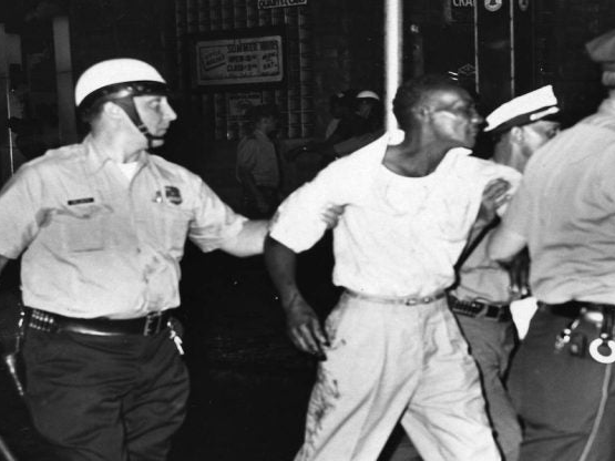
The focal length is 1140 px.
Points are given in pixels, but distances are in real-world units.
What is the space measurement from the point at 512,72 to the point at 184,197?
4306 mm

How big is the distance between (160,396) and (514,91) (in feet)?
15.9

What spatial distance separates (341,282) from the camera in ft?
14.1

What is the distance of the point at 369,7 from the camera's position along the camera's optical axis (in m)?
14.9

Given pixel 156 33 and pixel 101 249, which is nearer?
pixel 101 249

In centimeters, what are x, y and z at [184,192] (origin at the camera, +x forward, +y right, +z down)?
(466, -50, -16)

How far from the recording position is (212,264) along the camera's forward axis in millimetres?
13985

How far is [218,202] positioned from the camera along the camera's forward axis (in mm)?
4838

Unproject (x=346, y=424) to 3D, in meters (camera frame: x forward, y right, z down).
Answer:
(4.18, 0.14, 0.71)

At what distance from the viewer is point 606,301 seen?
3483 millimetres

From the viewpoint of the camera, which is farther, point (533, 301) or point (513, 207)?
point (533, 301)

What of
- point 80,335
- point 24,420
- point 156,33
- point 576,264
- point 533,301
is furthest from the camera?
point 156,33

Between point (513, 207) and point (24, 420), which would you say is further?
point (24, 420)

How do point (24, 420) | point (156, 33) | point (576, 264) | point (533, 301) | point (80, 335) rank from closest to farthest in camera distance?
point (576, 264), point (80, 335), point (533, 301), point (24, 420), point (156, 33)

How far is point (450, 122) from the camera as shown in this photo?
4.38 m

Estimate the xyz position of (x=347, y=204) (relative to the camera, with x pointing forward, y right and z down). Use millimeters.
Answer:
(4228, 148, -96)

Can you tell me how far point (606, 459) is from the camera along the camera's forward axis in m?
3.49

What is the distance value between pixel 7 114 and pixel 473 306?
47.2ft

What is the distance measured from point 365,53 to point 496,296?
408 inches

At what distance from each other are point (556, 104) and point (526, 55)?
10.9ft

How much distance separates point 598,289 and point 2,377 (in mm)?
6095

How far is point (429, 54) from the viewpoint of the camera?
15230 millimetres

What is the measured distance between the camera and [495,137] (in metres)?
5.25
